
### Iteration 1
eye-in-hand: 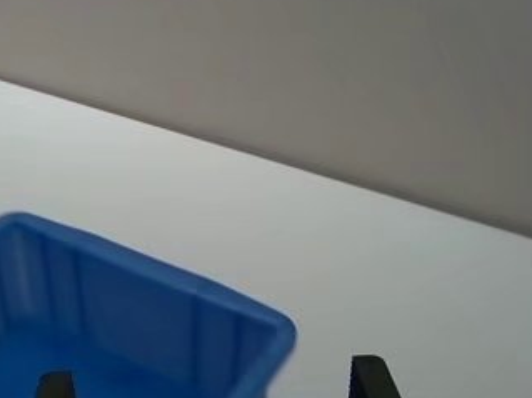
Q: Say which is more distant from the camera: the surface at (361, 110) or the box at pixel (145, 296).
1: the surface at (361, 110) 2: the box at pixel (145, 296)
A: 1
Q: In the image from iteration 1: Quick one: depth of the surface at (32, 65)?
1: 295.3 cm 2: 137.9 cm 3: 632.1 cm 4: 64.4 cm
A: 4

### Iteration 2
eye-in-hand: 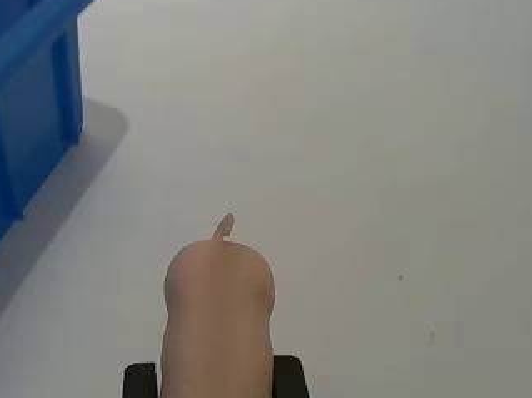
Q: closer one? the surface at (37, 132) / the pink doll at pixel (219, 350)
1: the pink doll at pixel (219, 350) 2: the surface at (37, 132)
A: 1
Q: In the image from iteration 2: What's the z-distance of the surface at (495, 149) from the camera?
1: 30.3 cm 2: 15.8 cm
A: 1
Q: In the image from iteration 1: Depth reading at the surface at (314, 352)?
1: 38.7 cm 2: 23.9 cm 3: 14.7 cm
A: 1
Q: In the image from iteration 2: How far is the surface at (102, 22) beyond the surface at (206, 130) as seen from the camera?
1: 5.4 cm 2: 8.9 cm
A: 1
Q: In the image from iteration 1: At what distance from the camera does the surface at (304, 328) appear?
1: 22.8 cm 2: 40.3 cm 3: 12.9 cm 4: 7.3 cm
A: 2
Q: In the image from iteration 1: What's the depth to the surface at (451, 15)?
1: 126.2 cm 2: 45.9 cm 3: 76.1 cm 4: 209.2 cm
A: 2
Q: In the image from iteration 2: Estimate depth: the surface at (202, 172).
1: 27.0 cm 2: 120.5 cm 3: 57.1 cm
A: 1
